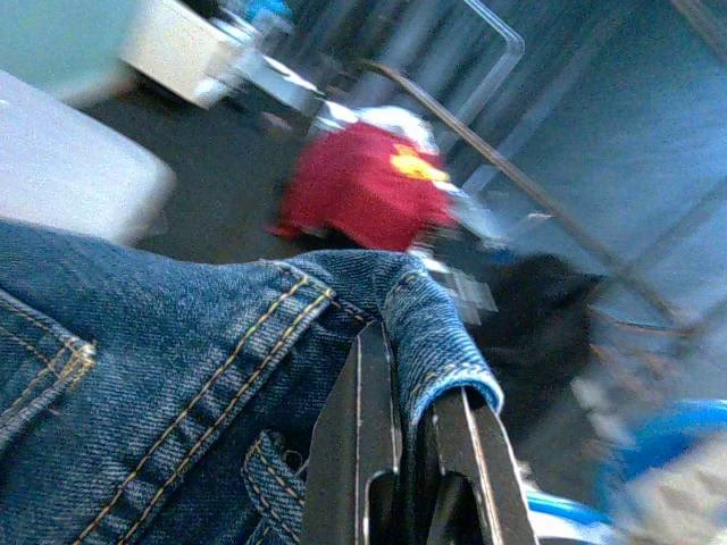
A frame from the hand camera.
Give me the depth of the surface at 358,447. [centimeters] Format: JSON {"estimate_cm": 6.6}
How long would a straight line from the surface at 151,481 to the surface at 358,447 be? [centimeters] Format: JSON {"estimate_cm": 6.2}
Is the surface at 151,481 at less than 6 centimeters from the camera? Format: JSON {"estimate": false}
